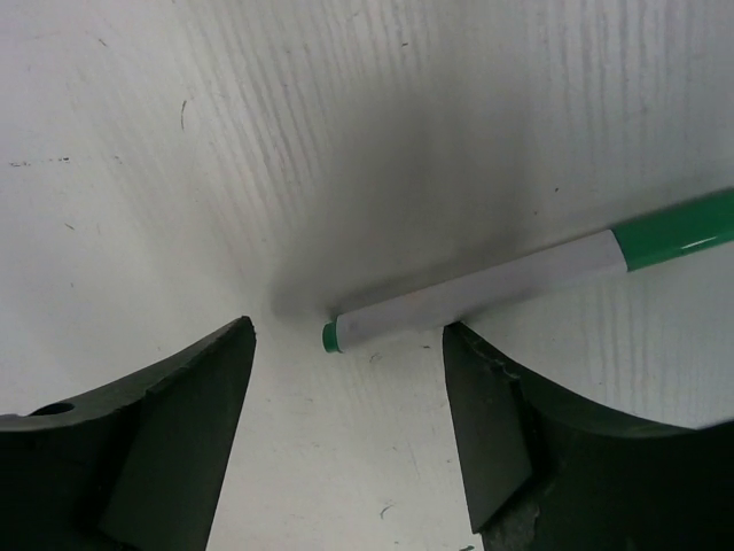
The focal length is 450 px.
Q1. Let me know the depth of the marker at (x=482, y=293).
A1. 13.9 cm or so.

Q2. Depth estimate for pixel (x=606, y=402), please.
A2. Roughly 15.4 cm from the viewpoint.

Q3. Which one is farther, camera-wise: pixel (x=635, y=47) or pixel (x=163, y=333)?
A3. That would be pixel (x=163, y=333).

